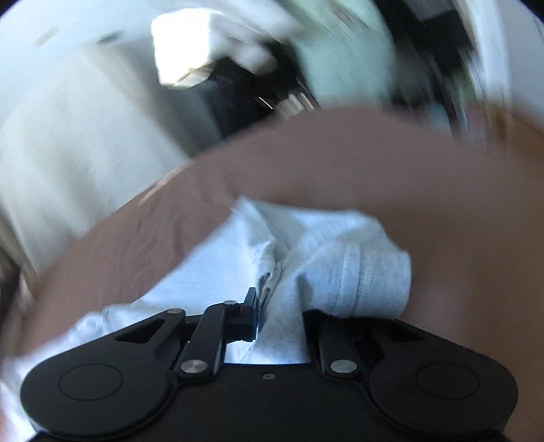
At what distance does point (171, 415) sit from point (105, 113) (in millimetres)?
913

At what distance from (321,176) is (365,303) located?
0.278 m

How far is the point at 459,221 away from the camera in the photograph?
19.9 cm

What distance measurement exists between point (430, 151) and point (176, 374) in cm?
38.5

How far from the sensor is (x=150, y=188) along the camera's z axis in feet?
1.826

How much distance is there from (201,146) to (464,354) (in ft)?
3.092

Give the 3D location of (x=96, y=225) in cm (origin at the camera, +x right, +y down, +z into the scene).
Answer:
(-45.7, -3.0, 56.0)

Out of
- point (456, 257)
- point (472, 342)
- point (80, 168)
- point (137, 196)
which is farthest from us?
point (80, 168)

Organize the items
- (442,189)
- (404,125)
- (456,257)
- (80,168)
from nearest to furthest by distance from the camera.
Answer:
(456,257) < (442,189) < (404,125) < (80,168)

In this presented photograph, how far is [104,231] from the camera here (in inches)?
19.72

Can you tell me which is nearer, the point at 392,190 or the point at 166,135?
the point at 392,190

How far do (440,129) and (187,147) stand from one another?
74.9 cm

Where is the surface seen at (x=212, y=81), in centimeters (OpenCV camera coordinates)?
(-18.8, -52.2, 72.0)

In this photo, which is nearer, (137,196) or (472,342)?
(472,342)

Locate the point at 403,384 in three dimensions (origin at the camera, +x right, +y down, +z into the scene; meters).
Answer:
(0.032, 0.035, 0.046)

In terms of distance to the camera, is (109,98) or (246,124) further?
(246,124)

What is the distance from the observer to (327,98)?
0.767m

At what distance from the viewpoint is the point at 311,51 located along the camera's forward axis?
664 mm

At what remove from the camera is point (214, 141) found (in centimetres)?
91.6

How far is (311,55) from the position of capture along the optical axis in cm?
68.0

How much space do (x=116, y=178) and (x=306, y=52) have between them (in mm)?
772

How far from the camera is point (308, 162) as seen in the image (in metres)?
0.374

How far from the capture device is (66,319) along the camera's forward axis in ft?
1.024
